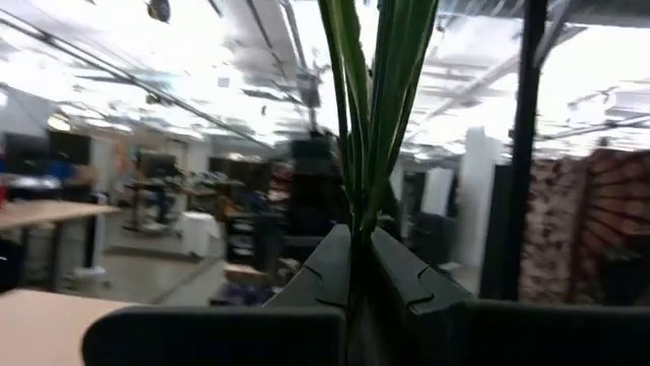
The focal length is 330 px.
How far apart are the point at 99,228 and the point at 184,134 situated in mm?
2138

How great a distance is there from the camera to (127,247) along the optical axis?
15.914 ft

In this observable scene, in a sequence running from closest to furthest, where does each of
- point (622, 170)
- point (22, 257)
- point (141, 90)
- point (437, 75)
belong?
point (622, 170) < point (22, 257) < point (437, 75) < point (141, 90)

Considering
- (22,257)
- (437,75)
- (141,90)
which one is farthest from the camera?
(141,90)

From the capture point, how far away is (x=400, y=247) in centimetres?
8.6

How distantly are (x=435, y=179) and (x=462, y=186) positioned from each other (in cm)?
42.6

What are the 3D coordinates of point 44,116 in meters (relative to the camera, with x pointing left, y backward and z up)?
(3.638, -4.181, 0.892)

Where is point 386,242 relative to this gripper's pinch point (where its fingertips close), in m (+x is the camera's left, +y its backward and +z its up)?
(-0.006, 0.019, 0.004)

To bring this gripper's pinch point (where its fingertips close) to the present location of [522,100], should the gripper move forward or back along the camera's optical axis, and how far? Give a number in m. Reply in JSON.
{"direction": "forward", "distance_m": 0.592}

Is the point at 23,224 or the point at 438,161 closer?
the point at 23,224

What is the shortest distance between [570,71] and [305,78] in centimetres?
316.2

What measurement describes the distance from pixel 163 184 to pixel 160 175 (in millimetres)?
155

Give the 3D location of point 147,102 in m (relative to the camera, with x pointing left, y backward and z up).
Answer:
(2.961, -5.391, 1.379)

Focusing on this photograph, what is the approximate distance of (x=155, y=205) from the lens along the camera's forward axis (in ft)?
17.796

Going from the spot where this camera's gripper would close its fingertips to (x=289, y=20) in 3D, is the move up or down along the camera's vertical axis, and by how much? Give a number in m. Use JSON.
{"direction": "up", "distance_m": 1.726}

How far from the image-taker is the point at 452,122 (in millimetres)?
4927

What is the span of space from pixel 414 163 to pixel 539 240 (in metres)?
2.218

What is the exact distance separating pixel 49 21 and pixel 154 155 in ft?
7.299

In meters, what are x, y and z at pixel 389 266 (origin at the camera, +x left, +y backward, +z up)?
(-0.014, -0.075, -0.018)

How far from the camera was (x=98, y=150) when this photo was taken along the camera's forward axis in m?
4.639

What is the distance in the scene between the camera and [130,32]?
3890 mm

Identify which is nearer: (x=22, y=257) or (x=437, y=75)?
(x=22, y=257)

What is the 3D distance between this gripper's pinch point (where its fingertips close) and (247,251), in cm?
26.2

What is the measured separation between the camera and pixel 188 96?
206.51 inches

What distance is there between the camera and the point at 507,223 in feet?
2.318

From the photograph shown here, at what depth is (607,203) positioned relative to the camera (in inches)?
89.50

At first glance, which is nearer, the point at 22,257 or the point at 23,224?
the point at 23,224
